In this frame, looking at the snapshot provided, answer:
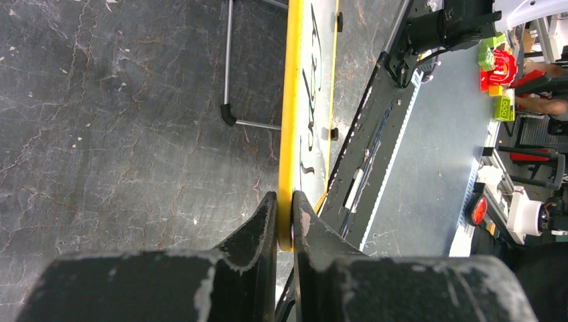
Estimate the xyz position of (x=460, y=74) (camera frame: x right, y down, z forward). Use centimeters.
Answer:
(42.1, -21.6, 70.4)

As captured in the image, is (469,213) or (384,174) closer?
(384,174)

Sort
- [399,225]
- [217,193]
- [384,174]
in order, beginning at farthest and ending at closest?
[399,225], [384,174], [217,193]

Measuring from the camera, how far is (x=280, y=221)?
4.06 inches

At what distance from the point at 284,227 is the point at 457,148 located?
2.436ft

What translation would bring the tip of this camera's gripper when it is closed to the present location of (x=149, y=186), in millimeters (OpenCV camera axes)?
(-133, 5, 131)

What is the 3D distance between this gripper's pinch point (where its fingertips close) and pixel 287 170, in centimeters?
2.6

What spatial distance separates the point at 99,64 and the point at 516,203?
1.14 m

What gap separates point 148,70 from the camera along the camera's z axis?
27.5cm

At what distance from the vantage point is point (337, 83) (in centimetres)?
43.7

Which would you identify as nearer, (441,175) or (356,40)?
(356,40)

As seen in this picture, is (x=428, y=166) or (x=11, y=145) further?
(x=428, y=166)

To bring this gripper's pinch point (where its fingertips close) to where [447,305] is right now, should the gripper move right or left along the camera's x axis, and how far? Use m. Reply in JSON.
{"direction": "right", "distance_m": 0.019}

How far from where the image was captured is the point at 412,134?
0.58m

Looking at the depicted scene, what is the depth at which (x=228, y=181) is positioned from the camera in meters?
0.33

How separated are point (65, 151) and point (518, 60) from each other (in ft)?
4.15

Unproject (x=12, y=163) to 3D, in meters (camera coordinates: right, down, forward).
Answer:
(-0.212, 0.001, 0.219)

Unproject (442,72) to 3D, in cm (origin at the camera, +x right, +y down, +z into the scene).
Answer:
(34.4, -20.0, 64.5)

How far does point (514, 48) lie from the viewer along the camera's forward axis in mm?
940

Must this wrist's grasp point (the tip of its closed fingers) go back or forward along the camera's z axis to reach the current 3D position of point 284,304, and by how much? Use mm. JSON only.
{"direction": "back", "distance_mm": 93}

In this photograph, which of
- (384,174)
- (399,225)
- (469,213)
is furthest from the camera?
(469,213)

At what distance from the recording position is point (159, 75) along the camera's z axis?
0.28 m

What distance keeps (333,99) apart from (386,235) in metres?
0.27

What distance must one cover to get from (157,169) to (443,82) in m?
0.64

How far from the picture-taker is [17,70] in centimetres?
21.9

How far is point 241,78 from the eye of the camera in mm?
337

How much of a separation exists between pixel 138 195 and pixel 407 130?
483 mm
